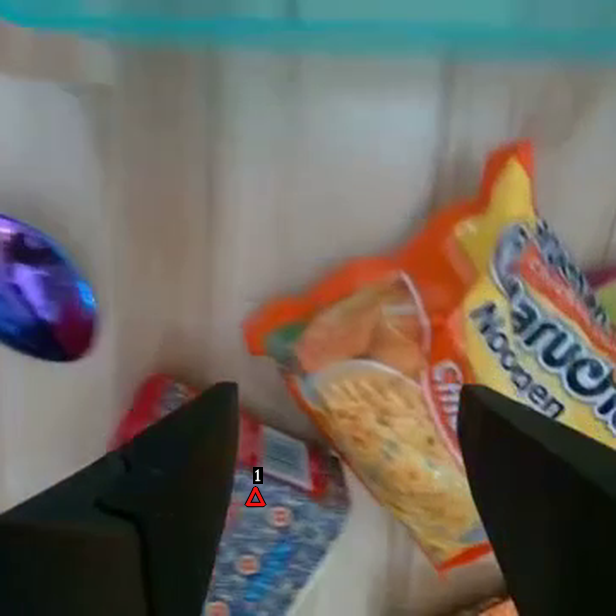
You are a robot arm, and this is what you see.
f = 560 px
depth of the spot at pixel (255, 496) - 7.2 inches
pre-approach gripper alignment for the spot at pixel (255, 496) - left by 1.0 inches; down by 2.6 inches
